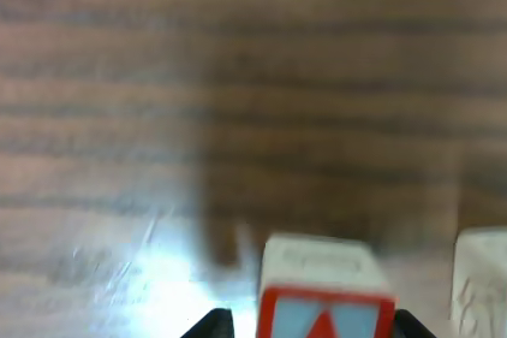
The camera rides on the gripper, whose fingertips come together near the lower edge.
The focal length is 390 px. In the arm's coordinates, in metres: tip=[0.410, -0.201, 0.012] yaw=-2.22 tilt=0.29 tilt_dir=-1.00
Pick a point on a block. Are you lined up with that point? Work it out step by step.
Block: pixel (323, 333)
Spot straight below the gripper: (302, 328)
Gap right in the image ≈ 0.003 m
Gap up in the image ≈ 0.005 m
Image right, in the arm's axes = (cos(yaw), sin(yaw)) = (cos(-2.22), sin(-2.22)) = (-0.605, -0.797)
Image up, in the arm's axes = (-sin(yaw), cos(yaw)) = (0.797, -0.605)
Move = gap right · image right + gap up · image up = 0.003 · (-0.605, -0.797) + 0.005 · (0.797, -0.605) = (0.002, -0.005) m
New position = tip + move = (0.410, -0.201) + (0.002, -0.005) = (0.412, -0.206) m
Distance to move = √(0.002² + (-0.005)²) = 0.005 m
Lined up (within 0.02 m)? 0.005 < 0.02, so yes
